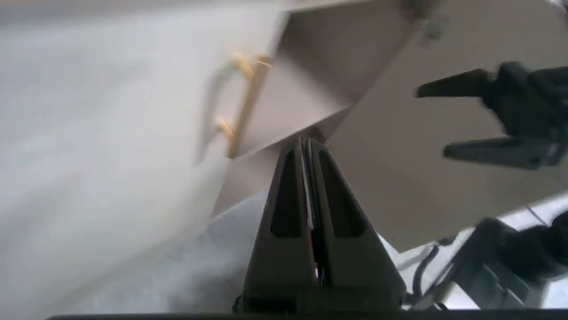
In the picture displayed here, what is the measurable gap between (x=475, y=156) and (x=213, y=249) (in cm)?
71.4

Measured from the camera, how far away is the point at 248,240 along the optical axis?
2.904 feet

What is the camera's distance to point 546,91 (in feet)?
0.906

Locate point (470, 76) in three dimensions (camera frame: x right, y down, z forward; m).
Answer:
(0.211, -0.098, 0.324)

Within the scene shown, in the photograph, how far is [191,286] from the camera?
0.774m

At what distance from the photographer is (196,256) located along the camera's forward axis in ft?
2.653

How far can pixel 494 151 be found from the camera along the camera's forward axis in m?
0.291

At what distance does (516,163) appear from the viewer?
28.3 centimetres

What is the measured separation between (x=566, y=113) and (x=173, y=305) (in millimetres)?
830

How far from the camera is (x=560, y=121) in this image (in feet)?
0.866

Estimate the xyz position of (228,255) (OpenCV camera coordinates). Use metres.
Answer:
(-0.160, 0.267, 0.845)

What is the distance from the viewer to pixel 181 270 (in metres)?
0.779

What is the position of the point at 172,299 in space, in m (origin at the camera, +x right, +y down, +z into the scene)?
(-0.287, 0.349, 0.746)

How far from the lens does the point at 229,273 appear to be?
0.829 m
